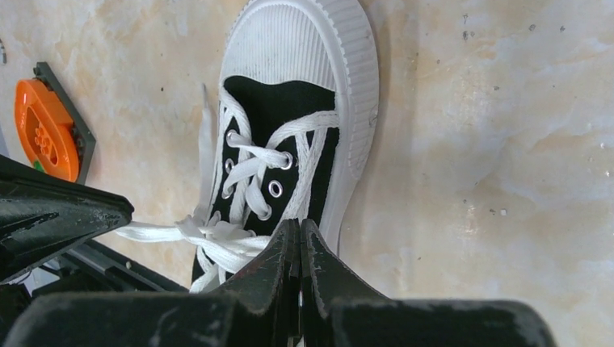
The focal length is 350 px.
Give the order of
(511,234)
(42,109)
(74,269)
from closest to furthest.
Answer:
(511,234)
(42,109)
(74,269)

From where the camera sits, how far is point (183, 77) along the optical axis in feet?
0.91

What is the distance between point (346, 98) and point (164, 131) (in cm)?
21.0

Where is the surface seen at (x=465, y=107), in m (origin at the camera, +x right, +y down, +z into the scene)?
(0.073, -0.030, 0.161)

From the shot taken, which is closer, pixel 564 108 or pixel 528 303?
pixel 564 108

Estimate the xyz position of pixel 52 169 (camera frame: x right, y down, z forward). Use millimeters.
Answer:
(-312, -6, 425)

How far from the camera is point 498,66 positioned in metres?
0.15

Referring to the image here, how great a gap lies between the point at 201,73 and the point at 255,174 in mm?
125

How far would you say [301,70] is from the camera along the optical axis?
6.16 inches

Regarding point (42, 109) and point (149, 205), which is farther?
point (42, 109)

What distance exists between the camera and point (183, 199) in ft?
1.05

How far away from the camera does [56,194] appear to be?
18.7 cm

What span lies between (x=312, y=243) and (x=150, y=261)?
34.3 cm

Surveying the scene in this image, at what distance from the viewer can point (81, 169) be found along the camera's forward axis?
1.359ft

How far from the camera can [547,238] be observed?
0.15m

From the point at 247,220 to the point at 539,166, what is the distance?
13.7 cm

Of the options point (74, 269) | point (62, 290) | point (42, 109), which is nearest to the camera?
point (42, 109)

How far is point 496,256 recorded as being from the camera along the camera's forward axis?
0.17 metres

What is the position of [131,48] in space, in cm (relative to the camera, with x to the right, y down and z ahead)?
(-15.5, -11.0, 30.8)

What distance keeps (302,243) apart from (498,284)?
0.12m

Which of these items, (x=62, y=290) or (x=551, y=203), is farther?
(x=62, y=290)

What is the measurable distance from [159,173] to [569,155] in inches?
12.33

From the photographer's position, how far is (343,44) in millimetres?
153
